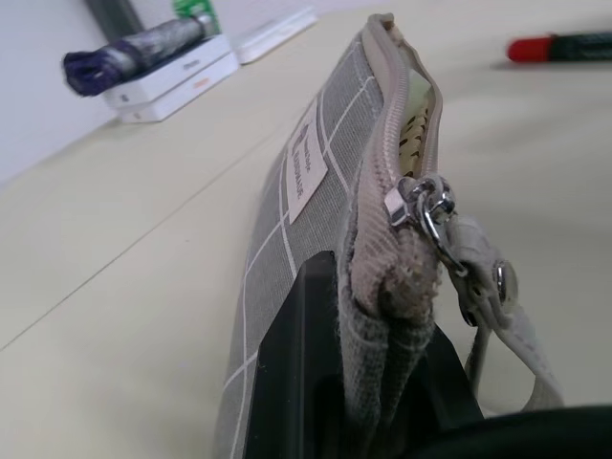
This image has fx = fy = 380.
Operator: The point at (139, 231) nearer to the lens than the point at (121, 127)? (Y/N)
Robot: Y
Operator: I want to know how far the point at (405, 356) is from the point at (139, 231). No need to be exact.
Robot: Around 0.25 m
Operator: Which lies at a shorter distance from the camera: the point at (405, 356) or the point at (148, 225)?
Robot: The point at (405, 356)
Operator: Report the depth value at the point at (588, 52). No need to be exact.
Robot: Around 0.25 m
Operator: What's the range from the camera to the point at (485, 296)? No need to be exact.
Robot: Around 0.07 m
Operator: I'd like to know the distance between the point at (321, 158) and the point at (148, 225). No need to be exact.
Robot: Around 0.19 m
